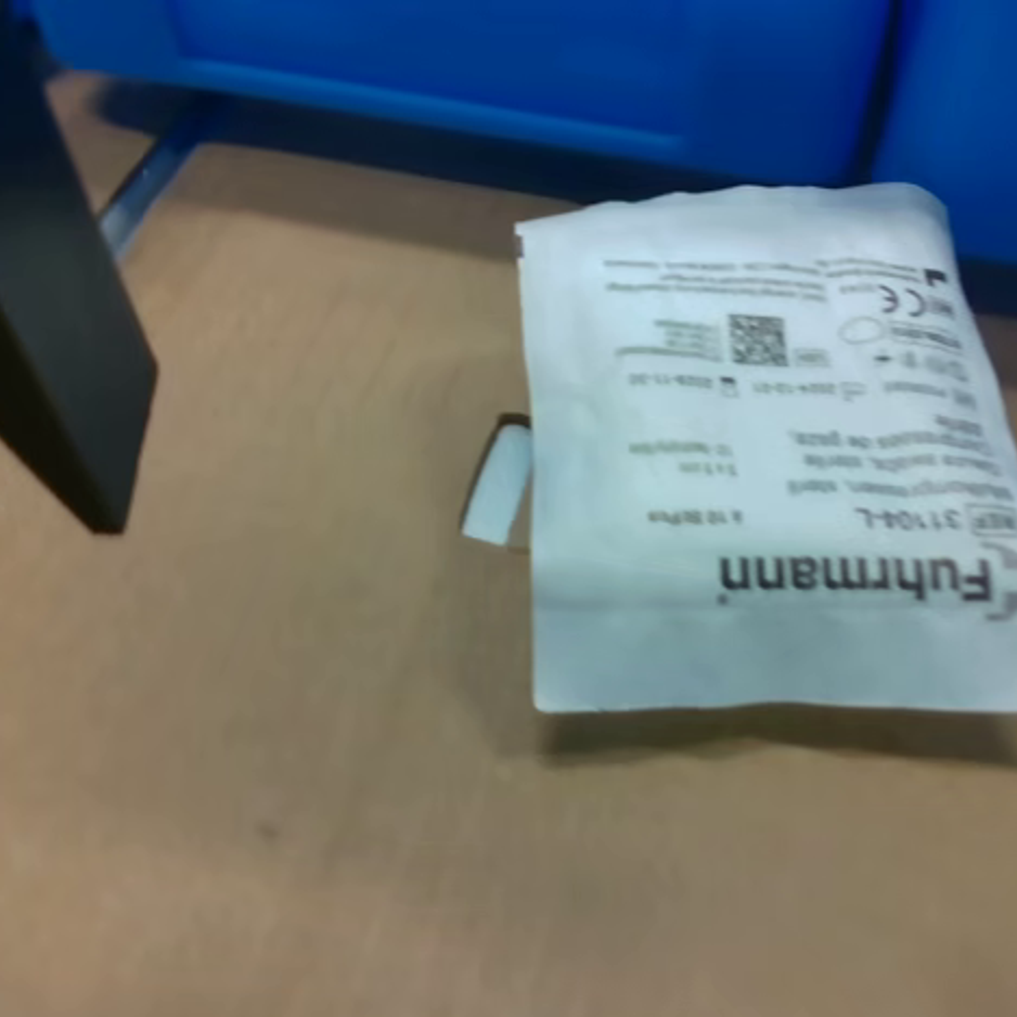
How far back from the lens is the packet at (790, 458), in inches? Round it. 7 in
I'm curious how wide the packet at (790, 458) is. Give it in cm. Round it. 7 cm
